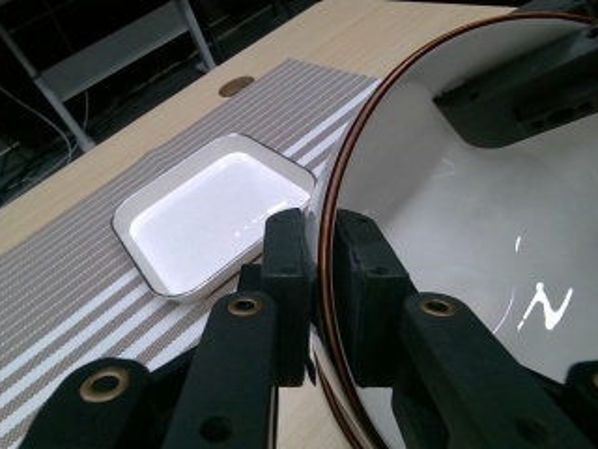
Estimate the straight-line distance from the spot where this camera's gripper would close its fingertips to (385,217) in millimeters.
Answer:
32

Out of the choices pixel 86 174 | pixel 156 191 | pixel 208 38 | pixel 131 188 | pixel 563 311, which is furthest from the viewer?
pixel 208 38

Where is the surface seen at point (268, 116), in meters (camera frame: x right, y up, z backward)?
(-0.034, 0.117, -0.440)

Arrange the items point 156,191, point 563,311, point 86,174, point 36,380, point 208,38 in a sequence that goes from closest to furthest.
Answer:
point 563,311 < point 36,380 < point 156,191 < point 86,174 < point 208,38

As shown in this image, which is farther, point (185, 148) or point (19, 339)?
point (185, 148)

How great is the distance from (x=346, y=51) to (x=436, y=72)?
439 millimetres

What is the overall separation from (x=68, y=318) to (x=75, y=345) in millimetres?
31

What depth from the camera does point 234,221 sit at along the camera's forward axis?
0.337 m

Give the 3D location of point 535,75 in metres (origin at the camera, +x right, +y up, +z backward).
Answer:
(0.058, 0.037, -0.102)

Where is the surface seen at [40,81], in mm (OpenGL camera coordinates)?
(-1087, 601, -1647)

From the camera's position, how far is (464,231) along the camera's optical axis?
145 mm

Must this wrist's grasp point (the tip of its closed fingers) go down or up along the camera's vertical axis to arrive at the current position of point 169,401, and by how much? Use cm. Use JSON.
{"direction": "down", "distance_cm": 2.0}

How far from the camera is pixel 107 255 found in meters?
0.353

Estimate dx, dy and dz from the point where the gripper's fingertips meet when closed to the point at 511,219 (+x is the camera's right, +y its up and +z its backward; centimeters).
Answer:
(7.0, 0.9, -3.2)

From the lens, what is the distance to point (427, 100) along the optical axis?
0.105 metres

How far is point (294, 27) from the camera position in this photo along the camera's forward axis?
60.2 centimetres

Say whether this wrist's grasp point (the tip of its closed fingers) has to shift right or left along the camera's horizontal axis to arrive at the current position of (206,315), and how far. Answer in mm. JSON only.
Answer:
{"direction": "left", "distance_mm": 69}

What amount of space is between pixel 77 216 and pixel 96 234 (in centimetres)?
5.1

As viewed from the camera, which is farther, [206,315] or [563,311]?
[206,315]

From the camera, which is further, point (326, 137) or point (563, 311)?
point (326, 137)

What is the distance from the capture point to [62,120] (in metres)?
1.900

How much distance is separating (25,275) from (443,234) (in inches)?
14.92

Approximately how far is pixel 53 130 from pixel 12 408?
6.638 ft

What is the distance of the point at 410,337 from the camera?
0.209ft

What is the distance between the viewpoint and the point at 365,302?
0.072 m

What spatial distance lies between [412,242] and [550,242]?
0.167 feet

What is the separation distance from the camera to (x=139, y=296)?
30.9 centimetres
